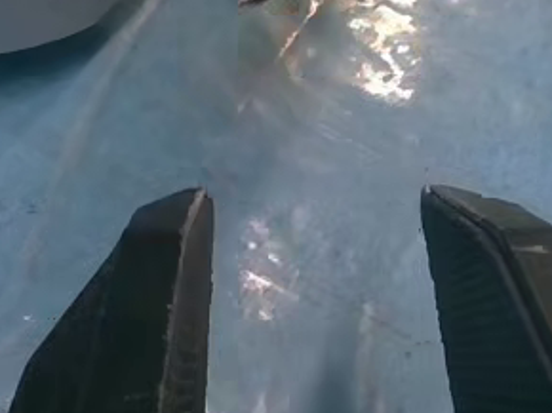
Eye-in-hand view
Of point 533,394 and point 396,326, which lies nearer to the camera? Point 533,394
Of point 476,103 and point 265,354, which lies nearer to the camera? Point 265,354
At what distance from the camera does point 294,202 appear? 14 centimeters
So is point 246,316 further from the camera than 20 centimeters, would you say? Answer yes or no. No
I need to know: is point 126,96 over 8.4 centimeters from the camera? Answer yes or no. Yes
